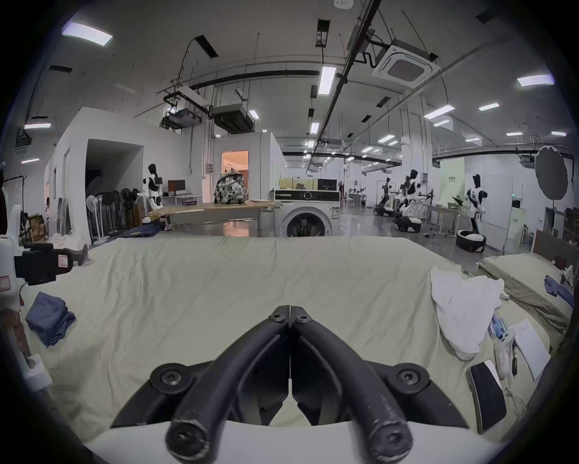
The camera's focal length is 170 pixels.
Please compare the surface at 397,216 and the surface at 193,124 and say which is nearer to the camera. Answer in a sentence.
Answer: It's the surface at 397,216.
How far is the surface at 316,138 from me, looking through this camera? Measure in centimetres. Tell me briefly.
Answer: Depth: 743 cm.
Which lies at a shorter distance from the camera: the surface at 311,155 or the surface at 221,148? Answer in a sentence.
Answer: The surface at 221,148 is closest.
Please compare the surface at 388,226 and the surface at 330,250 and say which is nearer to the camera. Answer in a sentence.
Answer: The closer one is the surface at 330,250.
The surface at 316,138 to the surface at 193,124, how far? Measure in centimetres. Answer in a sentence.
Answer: I'd say 550 cm.
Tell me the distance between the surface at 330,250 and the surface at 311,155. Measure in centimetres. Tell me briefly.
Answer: Estimated: 754 cm.
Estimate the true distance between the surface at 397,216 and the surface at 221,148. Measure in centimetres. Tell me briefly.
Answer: Close to 656 cm.
